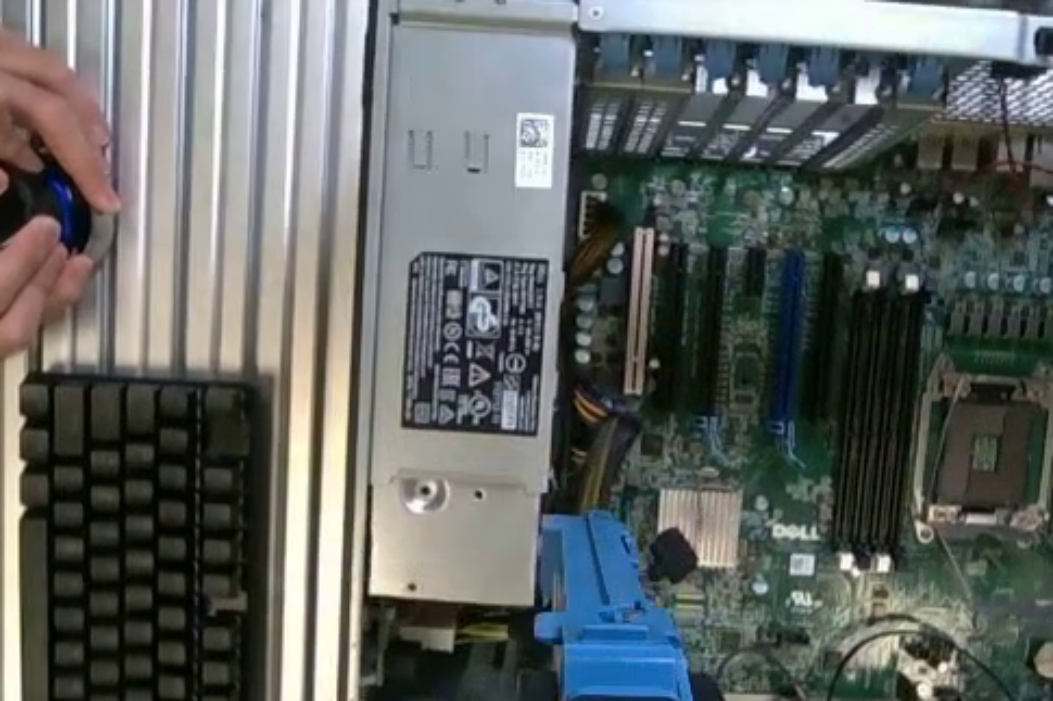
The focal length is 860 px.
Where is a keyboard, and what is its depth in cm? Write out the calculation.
Location: (140, 604)
Opposite edges: (23, 645), (249, 643)
Apparent size = √((249 − 23)² + (645 − 643)²) = 226 px
Real size ≈ 12.0 cm
Distance = focal length × real size ÷ apparent size = 860 × 12.0 ÷ 226 = 45.7 cm
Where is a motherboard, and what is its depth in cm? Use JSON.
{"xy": [882, 374], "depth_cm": 46.4}
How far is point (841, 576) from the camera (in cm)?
47.7
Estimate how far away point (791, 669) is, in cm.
48.2
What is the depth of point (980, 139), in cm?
43.5
